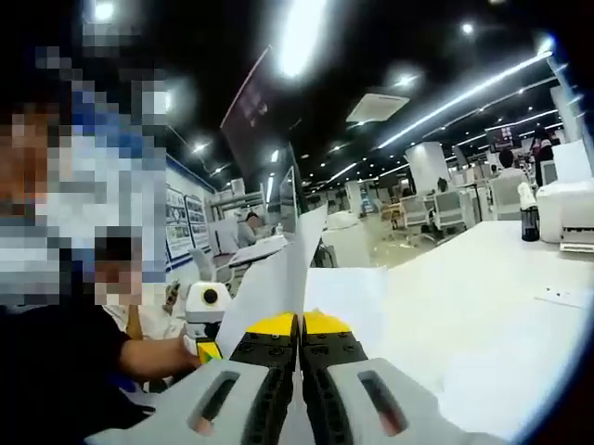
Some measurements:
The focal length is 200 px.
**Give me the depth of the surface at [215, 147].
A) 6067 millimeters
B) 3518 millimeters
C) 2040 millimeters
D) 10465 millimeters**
B

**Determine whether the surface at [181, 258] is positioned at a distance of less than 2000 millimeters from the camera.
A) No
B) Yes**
A

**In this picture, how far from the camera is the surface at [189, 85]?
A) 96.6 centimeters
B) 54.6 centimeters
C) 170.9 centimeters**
C

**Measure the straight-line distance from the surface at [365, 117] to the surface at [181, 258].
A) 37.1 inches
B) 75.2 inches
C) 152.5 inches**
C

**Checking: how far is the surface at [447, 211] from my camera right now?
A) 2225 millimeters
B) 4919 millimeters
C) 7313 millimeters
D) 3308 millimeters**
A

